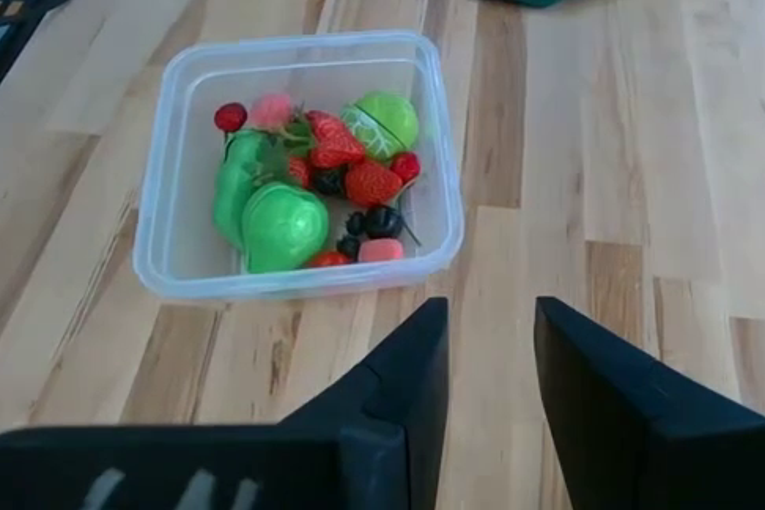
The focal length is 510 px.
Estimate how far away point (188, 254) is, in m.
0.308
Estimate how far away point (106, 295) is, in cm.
32.4
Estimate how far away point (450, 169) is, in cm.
30.3
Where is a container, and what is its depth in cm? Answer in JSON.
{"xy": [320, 66], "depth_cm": 34.6}
